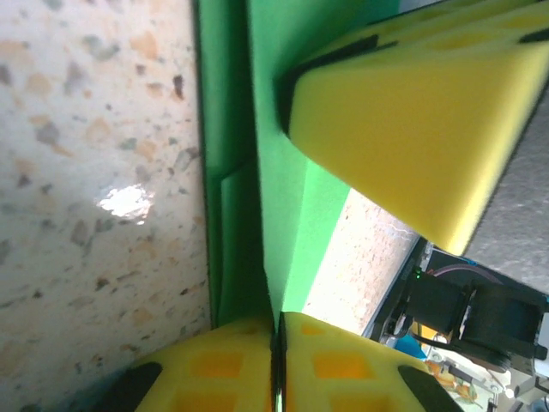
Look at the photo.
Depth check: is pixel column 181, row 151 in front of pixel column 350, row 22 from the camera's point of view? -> yes
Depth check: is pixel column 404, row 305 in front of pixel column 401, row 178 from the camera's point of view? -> no
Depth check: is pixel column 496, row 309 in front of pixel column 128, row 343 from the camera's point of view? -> no
